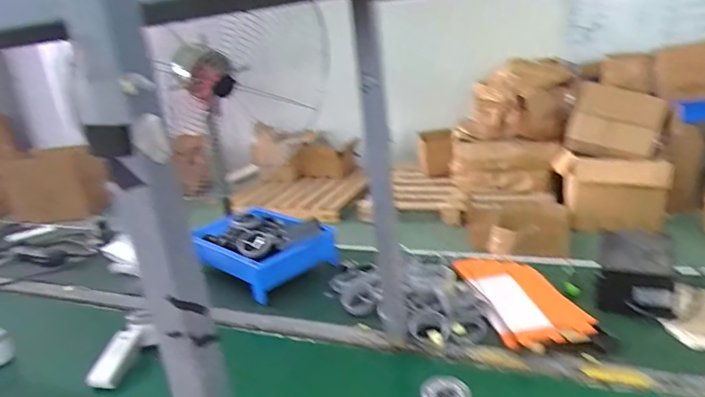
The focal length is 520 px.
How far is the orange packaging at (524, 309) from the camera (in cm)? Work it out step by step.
Edge pixels: (451, 263), (597, 333)
Real size ≈ 27.9 cm
Size in the image = √((597 − 451)² + (333 − 263)²) = 162 px
Depth = focal length × real size / size in the image = 520 × 27.9 / 162 = 89.6 cm
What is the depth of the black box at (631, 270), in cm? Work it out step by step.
Edge pixels: (633, 230), (633, 316)
Real size ≈ 14.4 cm
Size in the image = 316 − 230 = 86 px
Depth = focal length × real size / size in the image = 520 × 14.4 / 86 = 87.1 cm
